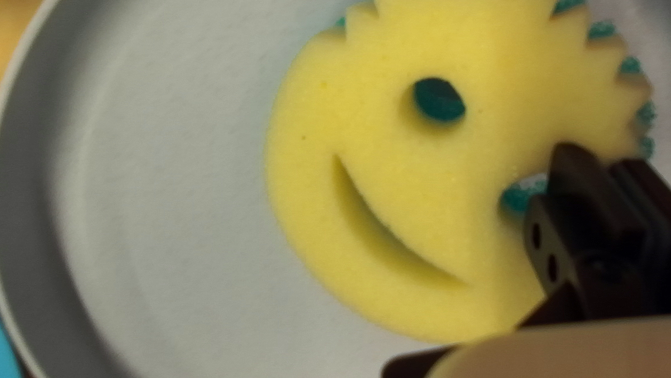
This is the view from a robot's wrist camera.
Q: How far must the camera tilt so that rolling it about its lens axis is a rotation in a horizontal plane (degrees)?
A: roughly 27°
